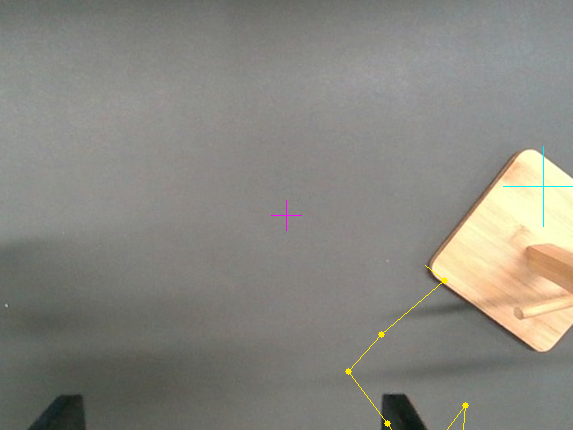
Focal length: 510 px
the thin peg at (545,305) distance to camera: 385 millimeters
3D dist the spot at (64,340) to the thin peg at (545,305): 489 millimeters
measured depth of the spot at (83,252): 548 millimeters
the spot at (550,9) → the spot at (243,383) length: 501 millimeters
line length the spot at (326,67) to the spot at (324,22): 43 millimeters
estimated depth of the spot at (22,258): 550 millimeters
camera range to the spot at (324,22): 516 millimeters
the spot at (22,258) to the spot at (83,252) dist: 71 millimeters
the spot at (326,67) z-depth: 522 millimeters
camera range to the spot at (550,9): 514 millimeters
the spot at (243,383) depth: 567 millimeters
